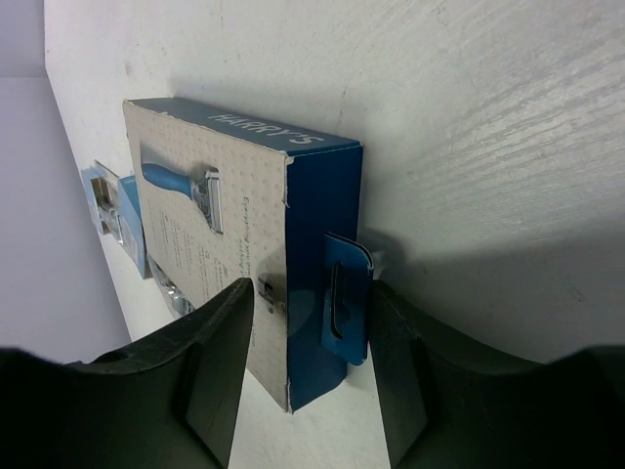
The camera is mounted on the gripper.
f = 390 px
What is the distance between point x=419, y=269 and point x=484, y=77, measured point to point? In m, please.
approx. 0.061m
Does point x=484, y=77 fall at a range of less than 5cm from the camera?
no
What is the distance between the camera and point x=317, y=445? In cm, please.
approx. 22.2cm
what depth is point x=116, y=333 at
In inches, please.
approx. 29.8in
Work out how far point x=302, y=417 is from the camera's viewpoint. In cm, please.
approx. 22.9cm
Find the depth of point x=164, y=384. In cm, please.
approx. 6.6cm
